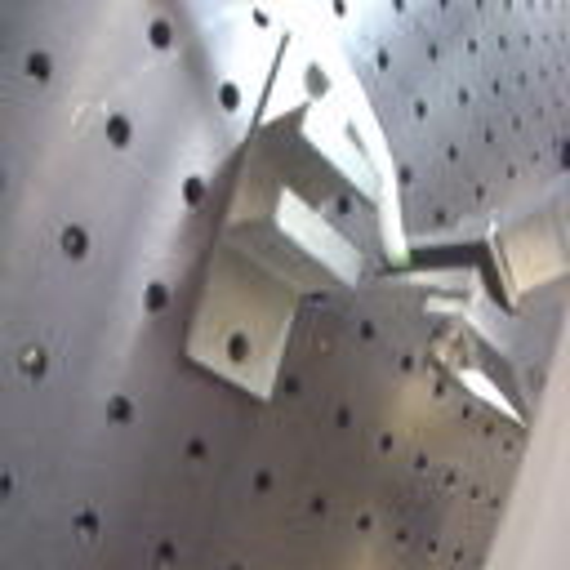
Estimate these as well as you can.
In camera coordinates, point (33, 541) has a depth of 10 cm.
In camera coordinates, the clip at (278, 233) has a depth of 11 cm.
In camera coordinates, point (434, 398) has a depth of 19 cm.
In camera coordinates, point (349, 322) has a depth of 16 cm.
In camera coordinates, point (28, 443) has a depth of 10 cm.
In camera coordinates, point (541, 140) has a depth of 25 cm.
